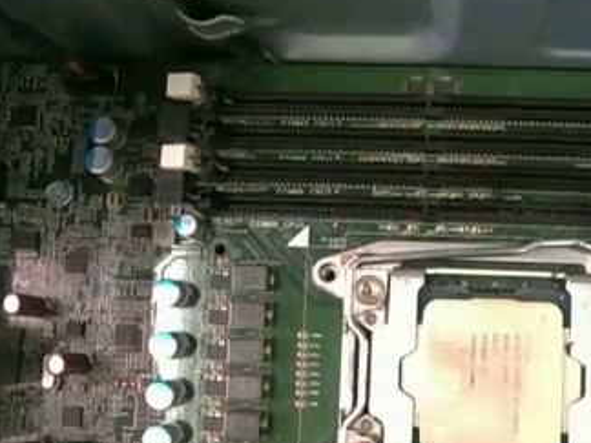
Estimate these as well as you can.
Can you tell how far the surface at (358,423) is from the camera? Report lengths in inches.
The camera is 7.8 inches from the surface at (358,423).
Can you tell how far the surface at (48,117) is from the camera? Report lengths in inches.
The camera is 9.2 inches from the surface at (48,117).
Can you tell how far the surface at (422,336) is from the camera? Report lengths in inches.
The camera is 7.7 inches from the surface at (422,336).
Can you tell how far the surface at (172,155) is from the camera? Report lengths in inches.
The camera is 8.1 inches from the surface at (172,155).
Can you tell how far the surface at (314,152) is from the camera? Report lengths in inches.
The camera is 8.5 inches from the surface at (314,152).
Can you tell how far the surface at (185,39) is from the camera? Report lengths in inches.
The camera is 8.5 inches from the surface at (185,39).
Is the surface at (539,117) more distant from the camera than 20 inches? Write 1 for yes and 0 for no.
0
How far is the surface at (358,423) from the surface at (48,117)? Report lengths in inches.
Around 5.2 inches.
